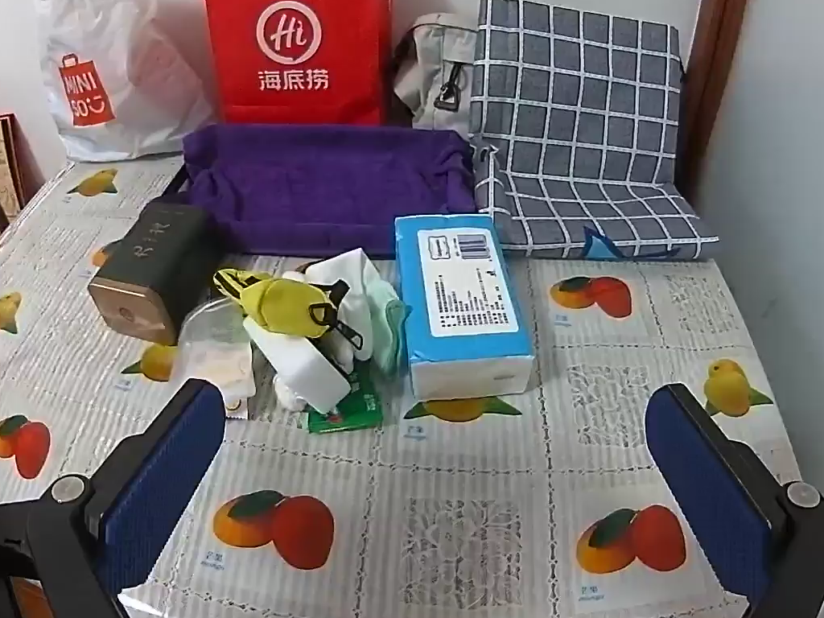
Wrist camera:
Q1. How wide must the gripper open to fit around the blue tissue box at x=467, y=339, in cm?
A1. 8.1 cm

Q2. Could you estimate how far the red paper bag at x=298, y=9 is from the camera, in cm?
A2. 54.1 cm

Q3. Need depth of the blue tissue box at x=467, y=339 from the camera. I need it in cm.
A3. 34.5 cm

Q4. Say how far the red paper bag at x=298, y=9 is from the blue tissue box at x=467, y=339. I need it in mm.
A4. 447 mm

